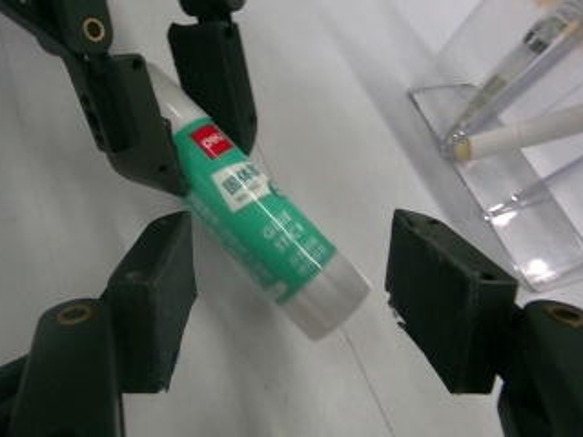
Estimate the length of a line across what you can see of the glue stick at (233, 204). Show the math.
True size ~ 2.2 cm
Opposite edges: (209, 228), (264, 175)
Size in pixels = sqrt((264 - 209)**2 + (228 - 175)**2) = 76 px
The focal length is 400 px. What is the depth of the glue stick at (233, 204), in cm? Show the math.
Depth = focal length * true size / size in pixels = 400 * 2.2 / 76 = 11.6 cm
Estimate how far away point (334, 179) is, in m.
0.18
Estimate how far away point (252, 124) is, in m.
0.13
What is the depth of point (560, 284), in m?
0.18
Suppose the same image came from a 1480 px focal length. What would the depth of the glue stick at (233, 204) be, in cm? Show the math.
Depth = focal length * true size / size in pixels = 1480 * 2.2 / 76 = 42.8 cm
